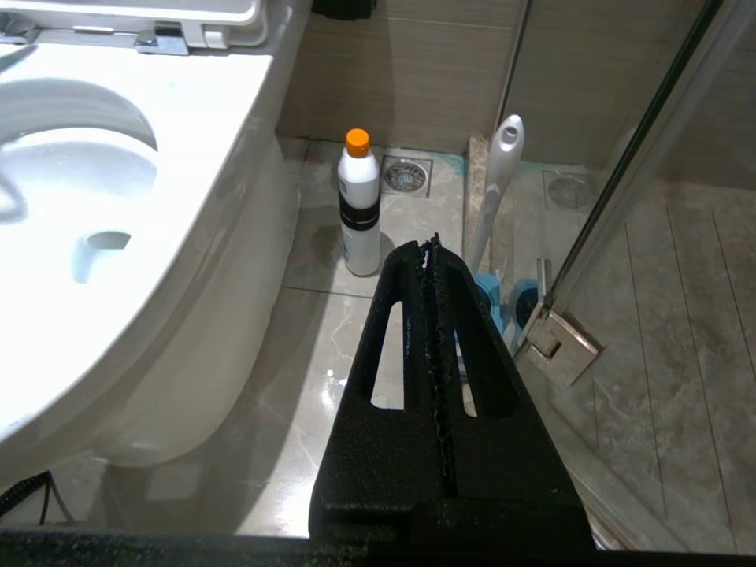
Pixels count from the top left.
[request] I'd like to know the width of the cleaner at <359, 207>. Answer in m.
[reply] Around 0.061 m.
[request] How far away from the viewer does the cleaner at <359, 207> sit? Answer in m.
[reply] Around 0.749 m.
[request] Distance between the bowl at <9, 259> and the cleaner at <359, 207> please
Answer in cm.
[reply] Around 44.4 cm.
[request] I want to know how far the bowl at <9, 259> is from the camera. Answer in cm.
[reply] Around 59.3 cm.
